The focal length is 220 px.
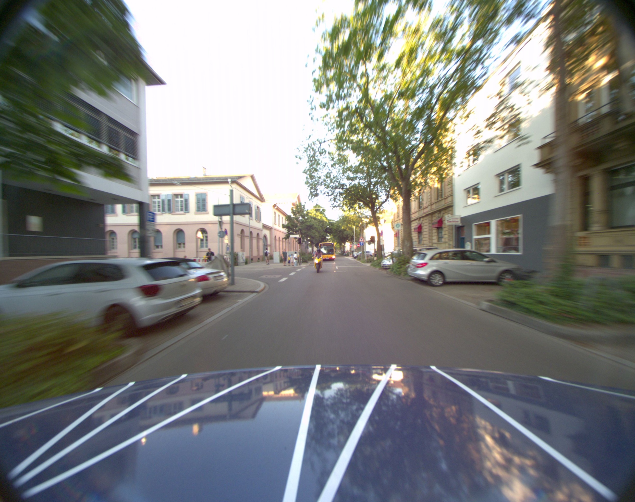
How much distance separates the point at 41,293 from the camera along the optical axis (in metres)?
4.00

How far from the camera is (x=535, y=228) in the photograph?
11349 mm

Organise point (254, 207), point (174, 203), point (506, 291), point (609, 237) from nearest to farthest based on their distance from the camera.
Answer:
point (506, 291), point (609, 237), point (174, 203), point (254, 207)

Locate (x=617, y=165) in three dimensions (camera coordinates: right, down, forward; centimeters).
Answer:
(1067, -312, 796)

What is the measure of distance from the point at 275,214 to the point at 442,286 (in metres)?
34.4

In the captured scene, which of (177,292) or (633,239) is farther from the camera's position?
(633,239)

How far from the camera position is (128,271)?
13.8 ft

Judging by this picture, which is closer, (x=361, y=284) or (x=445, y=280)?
(x=445, y=280)

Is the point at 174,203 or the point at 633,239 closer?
the point at 633,239

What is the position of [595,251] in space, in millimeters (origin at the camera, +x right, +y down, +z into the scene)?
(10723, -65, 8649)

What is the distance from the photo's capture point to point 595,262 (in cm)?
857

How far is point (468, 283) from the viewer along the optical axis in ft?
29.5

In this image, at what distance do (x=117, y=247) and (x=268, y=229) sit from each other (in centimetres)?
1836

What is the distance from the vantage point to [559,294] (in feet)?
14.8

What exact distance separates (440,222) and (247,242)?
20105 millimetres

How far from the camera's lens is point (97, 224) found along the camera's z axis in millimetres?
11459

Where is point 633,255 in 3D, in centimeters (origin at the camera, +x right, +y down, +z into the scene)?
(1046, 6, 741)

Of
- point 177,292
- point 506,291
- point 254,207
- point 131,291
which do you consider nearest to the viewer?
point 131,291

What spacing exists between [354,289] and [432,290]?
308 cm

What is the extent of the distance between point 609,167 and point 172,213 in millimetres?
29672

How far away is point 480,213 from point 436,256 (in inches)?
373

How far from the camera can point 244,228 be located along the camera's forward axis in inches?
980

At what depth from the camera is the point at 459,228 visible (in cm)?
1834
